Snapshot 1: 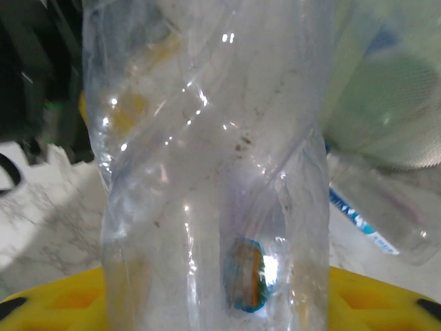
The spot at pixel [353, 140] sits 285 millimeters from the camera.
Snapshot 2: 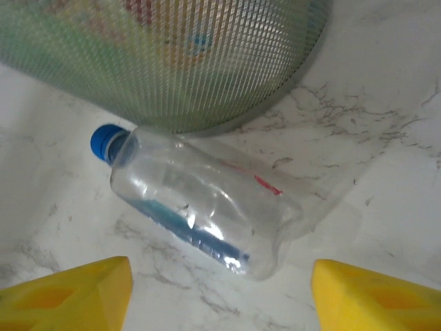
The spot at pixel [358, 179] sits 171 millimeters from the camera.
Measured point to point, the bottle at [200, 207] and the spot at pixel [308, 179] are 77 millimeters apart.
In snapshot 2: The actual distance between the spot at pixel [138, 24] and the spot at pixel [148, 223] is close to 160 millimeters.
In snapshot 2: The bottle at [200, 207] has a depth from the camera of 155 millimeters.
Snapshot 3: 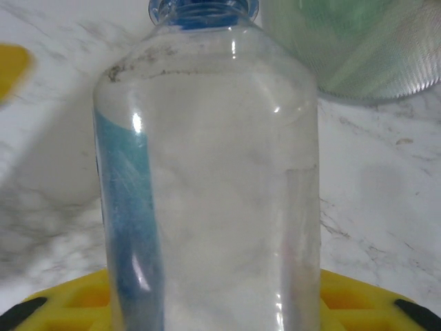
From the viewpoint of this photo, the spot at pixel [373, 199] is 252 millimeters away.
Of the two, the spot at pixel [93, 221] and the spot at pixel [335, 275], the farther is the spot at pixel [93, 221].
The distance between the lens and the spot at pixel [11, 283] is 290 millimeters.
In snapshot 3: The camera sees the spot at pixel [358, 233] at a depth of 248 millimeters.
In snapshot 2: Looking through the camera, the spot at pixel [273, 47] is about 147 millimeters away.
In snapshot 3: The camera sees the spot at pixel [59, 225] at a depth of 296 millimeters.
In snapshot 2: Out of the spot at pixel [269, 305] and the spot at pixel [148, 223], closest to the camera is the spot at pixel [269, 305].
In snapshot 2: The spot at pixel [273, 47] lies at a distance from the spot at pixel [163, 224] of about 120 millimeters.
